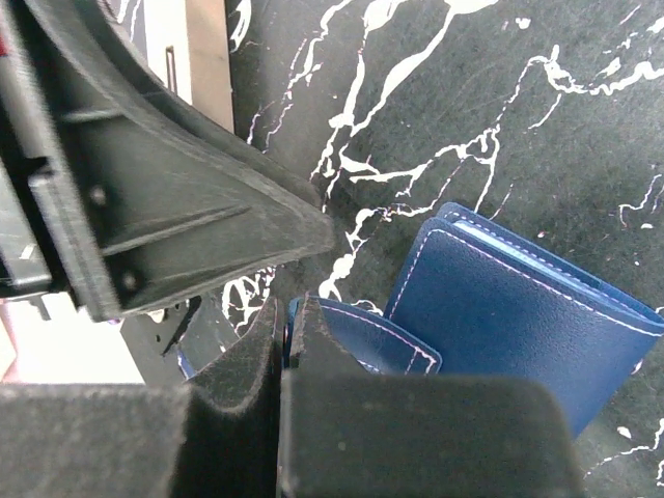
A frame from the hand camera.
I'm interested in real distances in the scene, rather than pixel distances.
How far is the spot at 233,237 away from the spot at 296,464? roughly 128 millimetres
quick check: the spot at 100,95 or the spot at 296,464 closer to cam? the spot at 296,464
distance from camera to the spot at 216,336? roughly 287 millimetres
